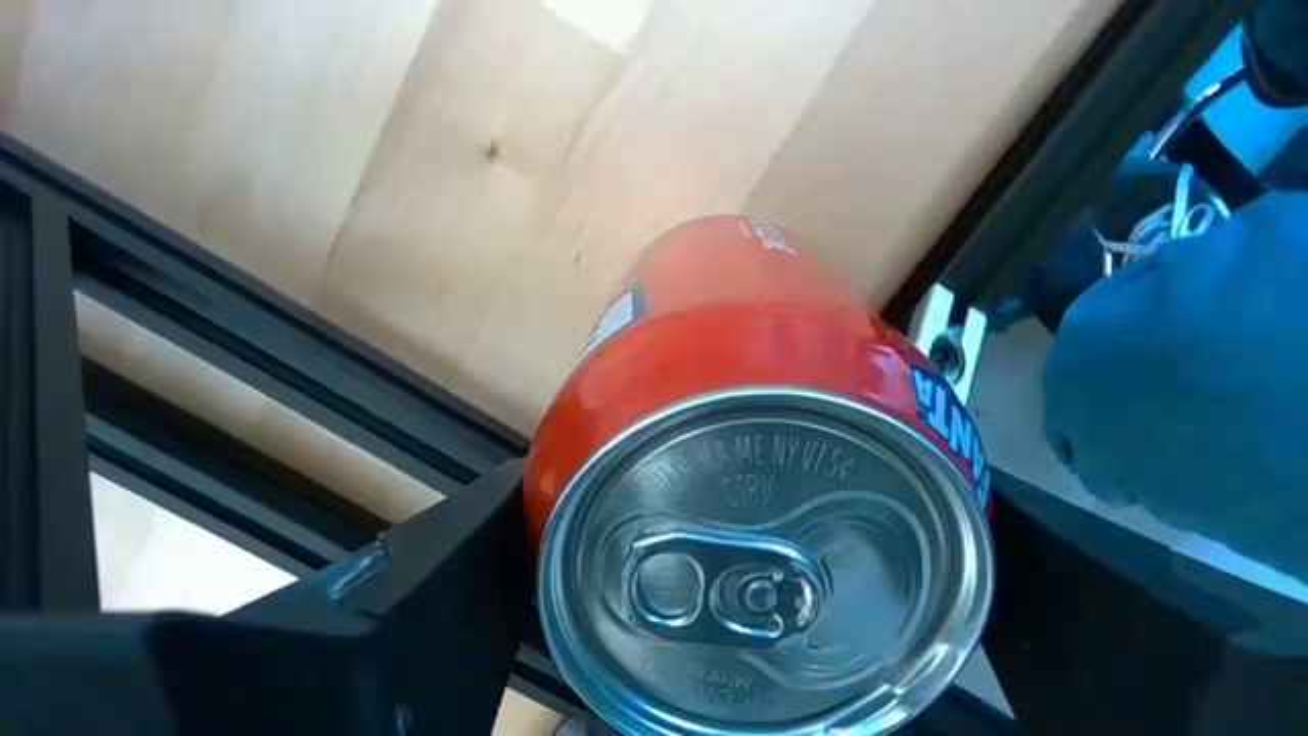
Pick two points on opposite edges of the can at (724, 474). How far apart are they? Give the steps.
Physical span ≈ 5.5 cm
Endpoints: (526, 474), (986, 474)
Apparent span = 986 - 526 = 460 px
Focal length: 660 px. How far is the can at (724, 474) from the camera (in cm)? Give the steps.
Depth = focal length × physical span / apparent span = 660 × 5.5 / 460 = 7.9 cm
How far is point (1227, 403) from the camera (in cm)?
33.5
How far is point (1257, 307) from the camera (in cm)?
33.5
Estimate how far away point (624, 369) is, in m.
0.081
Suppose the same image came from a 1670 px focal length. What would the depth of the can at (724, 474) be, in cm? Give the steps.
Depth = focal length × physical span / apparent span = 1670 × 5.5 / 460 = 20.0 cm
